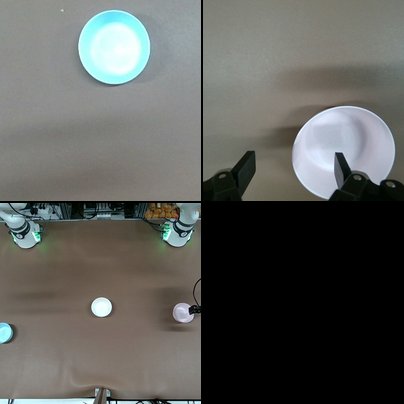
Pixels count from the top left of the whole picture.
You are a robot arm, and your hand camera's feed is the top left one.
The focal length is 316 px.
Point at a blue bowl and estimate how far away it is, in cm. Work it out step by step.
Location: (114, 47)
Edge pixels: (113, 10), (113, 85)
Size in the image = 85 − 10 = 75 px
True size ≈ 12.8 cm
Depth = focal length × true size / size in the image = 316 × 12.8 / 75 = 53.9 cm
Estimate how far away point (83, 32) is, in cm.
53.6
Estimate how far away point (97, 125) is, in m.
0.597
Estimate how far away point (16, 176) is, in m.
0.620
